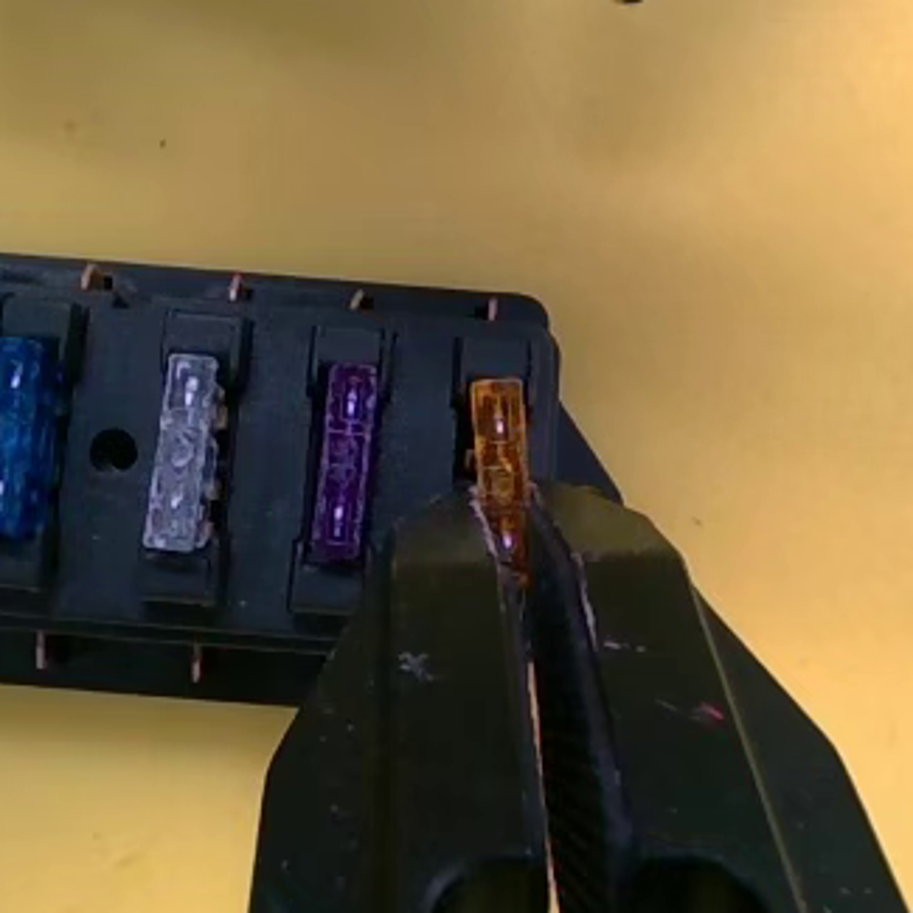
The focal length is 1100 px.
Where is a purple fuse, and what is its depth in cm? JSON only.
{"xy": [346, 428], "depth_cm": 10.3}
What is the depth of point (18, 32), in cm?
14.0
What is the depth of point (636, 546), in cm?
8.5
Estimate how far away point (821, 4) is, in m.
0.142
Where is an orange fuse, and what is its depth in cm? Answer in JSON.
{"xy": [498, 400], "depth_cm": 10.5}
